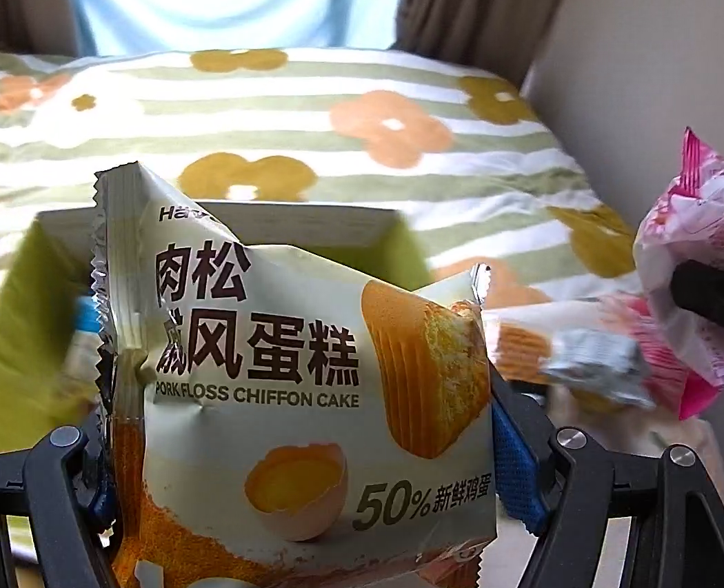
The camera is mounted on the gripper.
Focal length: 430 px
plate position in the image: not in frame
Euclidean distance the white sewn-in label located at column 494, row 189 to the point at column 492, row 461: not found
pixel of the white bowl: can't see any white bowl
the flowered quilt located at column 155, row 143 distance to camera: 33.1in
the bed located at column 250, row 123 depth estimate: 36.6in
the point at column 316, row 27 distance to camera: 49.9in
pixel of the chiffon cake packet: column 299, row 391
